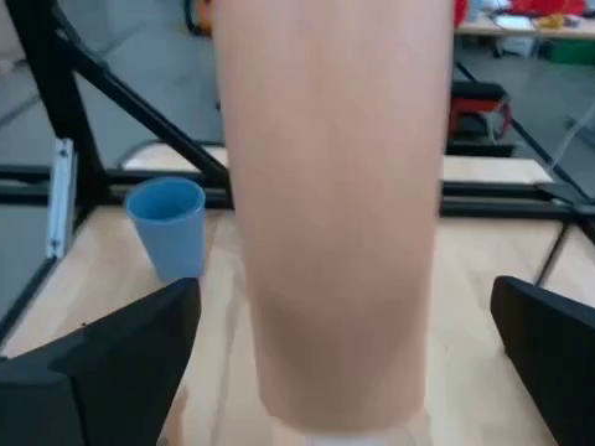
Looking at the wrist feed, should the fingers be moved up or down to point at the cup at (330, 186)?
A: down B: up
B
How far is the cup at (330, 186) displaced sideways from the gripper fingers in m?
left by 0.005 meters
